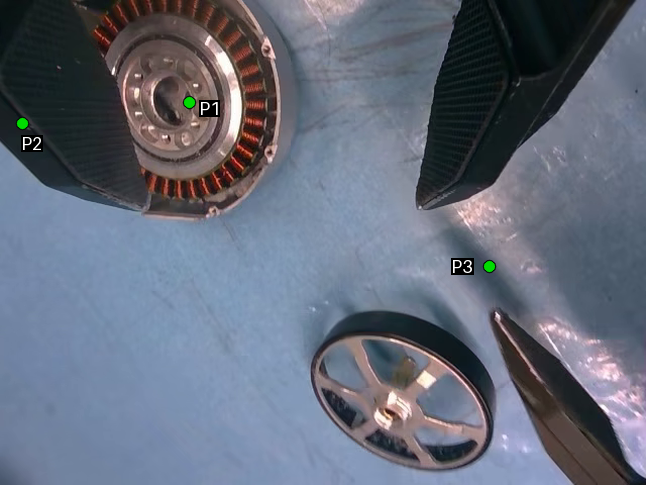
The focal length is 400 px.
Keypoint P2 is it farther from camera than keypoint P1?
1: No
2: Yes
1

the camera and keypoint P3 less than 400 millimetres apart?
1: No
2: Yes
2

